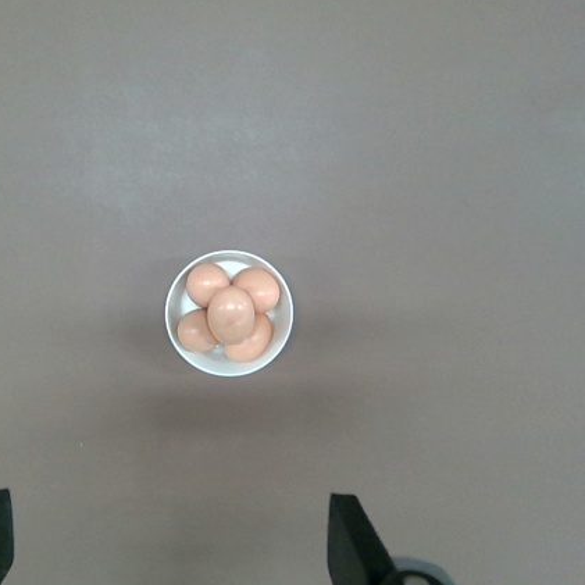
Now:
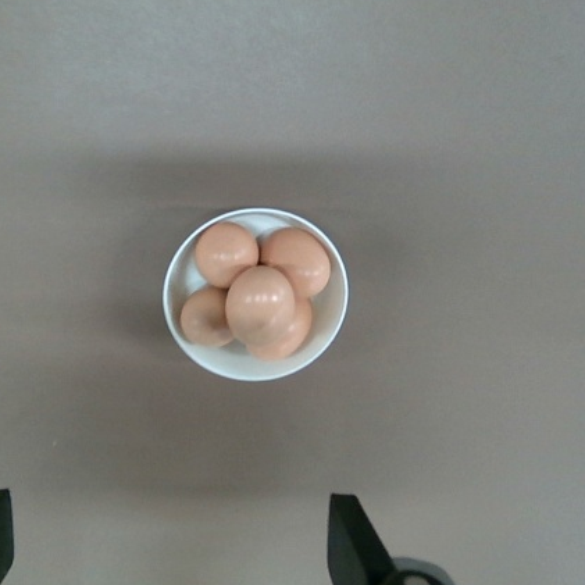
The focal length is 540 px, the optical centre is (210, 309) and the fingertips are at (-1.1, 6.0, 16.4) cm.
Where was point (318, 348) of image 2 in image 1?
[275, 350]
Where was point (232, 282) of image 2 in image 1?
[211, 300]
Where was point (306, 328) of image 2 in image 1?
[266, 339]
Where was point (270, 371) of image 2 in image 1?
[242, 369]
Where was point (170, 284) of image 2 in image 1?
[169, 308]
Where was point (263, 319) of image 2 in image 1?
[232, 319]
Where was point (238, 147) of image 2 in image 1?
[215, 216]
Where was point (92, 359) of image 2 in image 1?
[112, 371]
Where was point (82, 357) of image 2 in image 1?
[104, 370]
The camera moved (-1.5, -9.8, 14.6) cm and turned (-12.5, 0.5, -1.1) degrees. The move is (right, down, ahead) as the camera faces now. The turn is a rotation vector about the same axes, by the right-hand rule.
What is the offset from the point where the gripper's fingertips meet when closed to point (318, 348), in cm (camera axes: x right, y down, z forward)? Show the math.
In image 1: (275, 350)
Lens distortion: small
With the camera's turn undone = (275, 350) rotated by (12.5, -0.5, 1.1) degrees = (271, 233)
Parallax in y = 233 - 348 = -115 px
Pixels from centre = 233 - 309 = -76 px
Depth = (focal length × move down - pixels from centre × move ahead) / parallax = (540 × (-9.8) - (-76) × 14.6) / (-115) = (-5292 - (-1109.6)) / (-115) = -4182.4 / (-115) = 36.4 cm
Right of the camera = (x - centre x) × depth / focal length = (318 - 210) × 36.4 / 540 = 7.3 cm
Down from the camera = (y - centre y) × depth / focal length = (348 - 309) × 36.4 / 540 = 2.6 cm
From the fingertips = (right, down, depth) - fingertips = (7.3, 2.6, 36.4) - (-1.1, 6.0, 16.4) = (8.4, -3.4, 20.0) cm
Between the fingers? no
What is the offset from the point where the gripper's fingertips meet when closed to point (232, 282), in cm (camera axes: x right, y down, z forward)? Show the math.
In image 1: (211, 300)
Lens distortion: small
With the camera's turn undone = (211, 300) rotated by (12.5, -0.5, 1.1) degrees = (208, 180)
Parallax in y = 180 - 282 = -102 px
Pixels from centre = 180 - 309 = -129 px
Depth = (focal length × move down - pixels from centre × move ahead) / parallax = (540 × (-9.8) - (-129) × 14.6) / (-102) = (-5292 - (-1883.4)) / (-102) = -3408.6 / (-102) = 33.4 cm
Right of the camera = (x - centre x) × depth / focal length = (232 - 210) × 33.4 / 540 = 1.4 cm
Down from the camera = (y - centre y) × depth / focal length = (282 - 309) × 33.4 / 540 = -1.7 cm
From the fingertips = (right, down, depth) - fingertips = (1.4, -1.7, 33.4) - (-1.1, 6.0, 16.4) = (2.5, -7.7, 17.0) cm
Between the fingers? no
